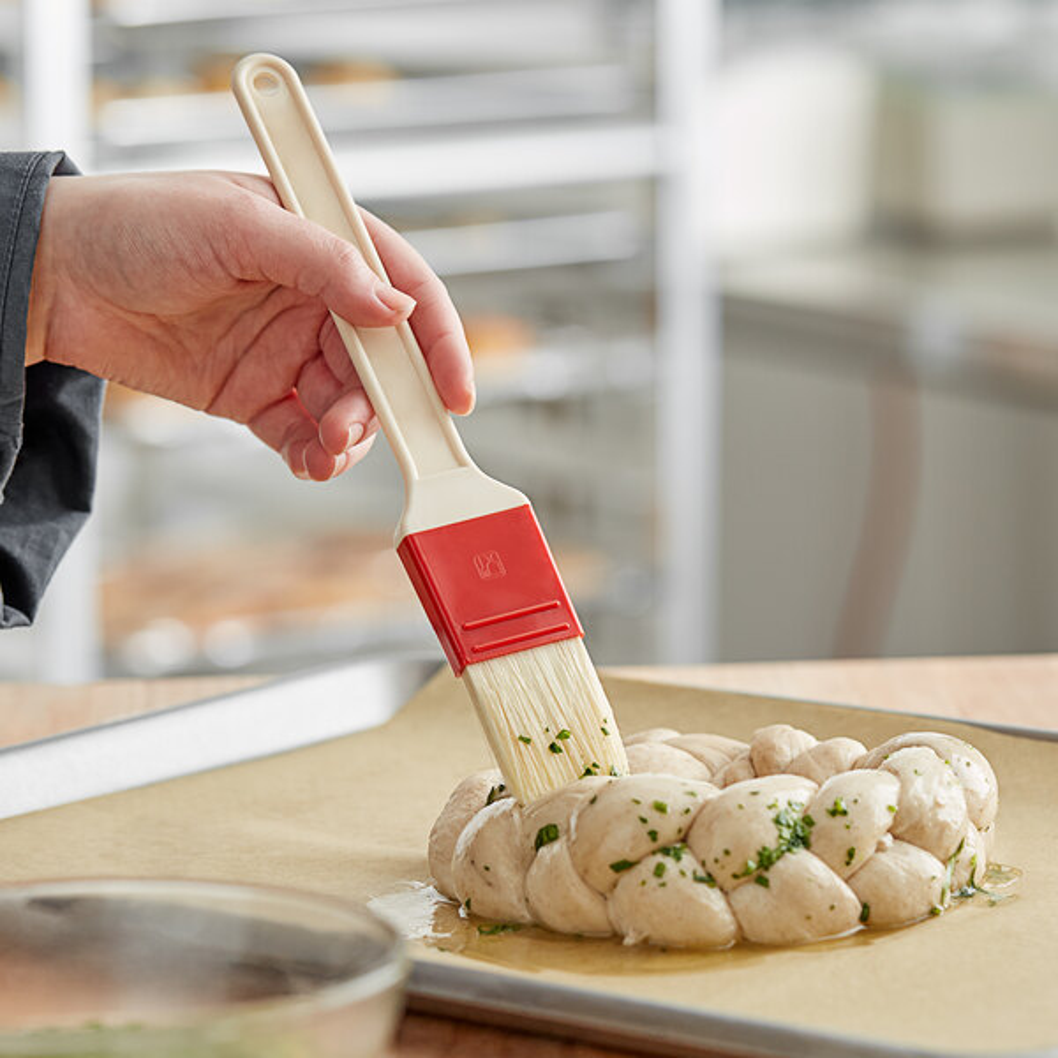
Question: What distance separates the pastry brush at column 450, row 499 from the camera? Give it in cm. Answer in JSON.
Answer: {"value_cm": 73.7}

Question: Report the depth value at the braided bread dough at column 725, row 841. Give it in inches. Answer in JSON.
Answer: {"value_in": 26.4}

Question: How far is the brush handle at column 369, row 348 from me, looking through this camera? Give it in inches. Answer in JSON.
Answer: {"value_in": 30.6}

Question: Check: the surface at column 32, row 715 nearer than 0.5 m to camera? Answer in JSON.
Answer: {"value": false}

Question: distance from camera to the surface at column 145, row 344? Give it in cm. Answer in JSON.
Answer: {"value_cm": 87.2}

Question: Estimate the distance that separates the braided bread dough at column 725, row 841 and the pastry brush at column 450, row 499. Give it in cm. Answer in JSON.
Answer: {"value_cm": 12.6}

